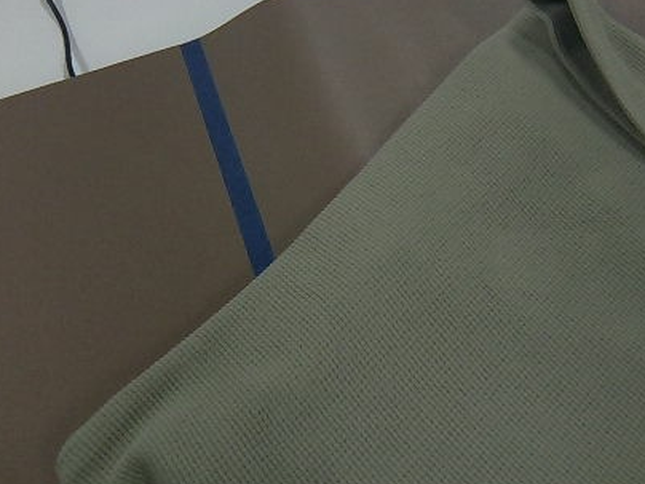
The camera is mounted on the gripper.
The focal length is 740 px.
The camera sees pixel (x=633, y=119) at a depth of 315 mm.
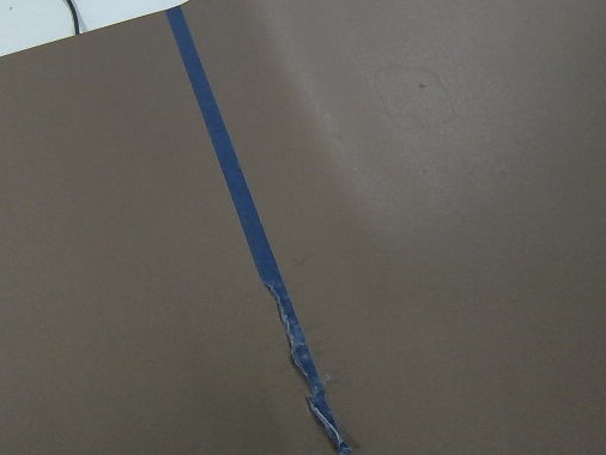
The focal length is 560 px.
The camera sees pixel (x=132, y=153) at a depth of 313 mm.
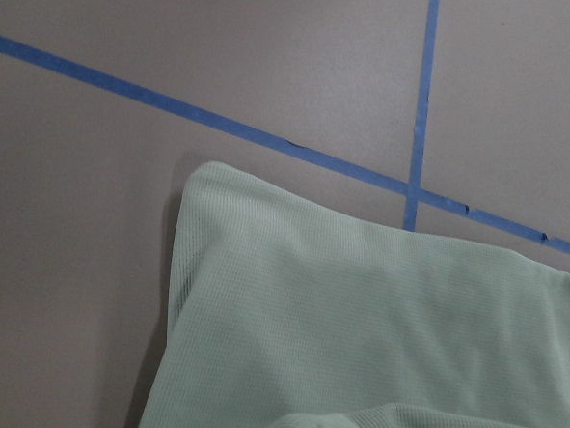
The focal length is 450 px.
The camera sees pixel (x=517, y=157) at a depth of 376 mm.
